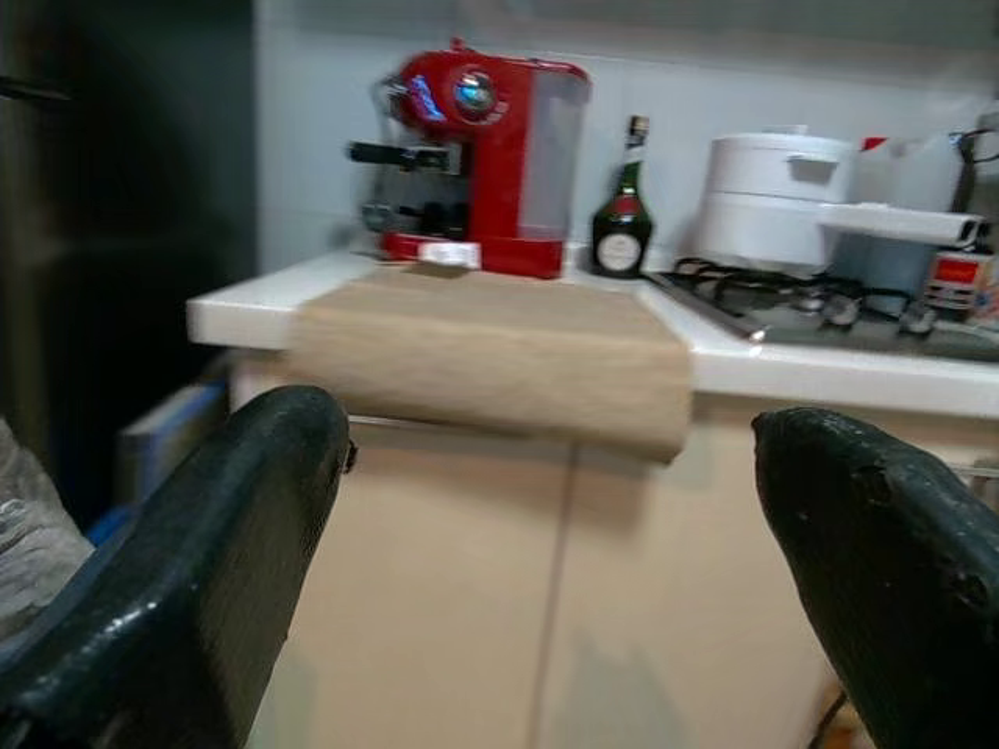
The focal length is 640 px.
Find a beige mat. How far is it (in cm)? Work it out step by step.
Position in the image: (492, 353)
Endpoints: (291, 320), (692, 384)
Apparent size = √((692 - 291)² + (384 - 320)²) = 406 px
Actual size ≈ 32.2 cm
Depth = focal length · actual size / apparent size = 640 · 32.2 / 406 = 50.8 cm
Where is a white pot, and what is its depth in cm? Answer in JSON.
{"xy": [773, 188], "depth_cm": 79.4}
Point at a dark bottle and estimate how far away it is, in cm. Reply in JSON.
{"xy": [626, 195], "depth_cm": 92.9}
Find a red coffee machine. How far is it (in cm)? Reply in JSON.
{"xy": [469, 155], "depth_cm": 83.2}
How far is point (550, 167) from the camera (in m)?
0.834
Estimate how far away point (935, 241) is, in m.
0.724
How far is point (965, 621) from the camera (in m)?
0.060
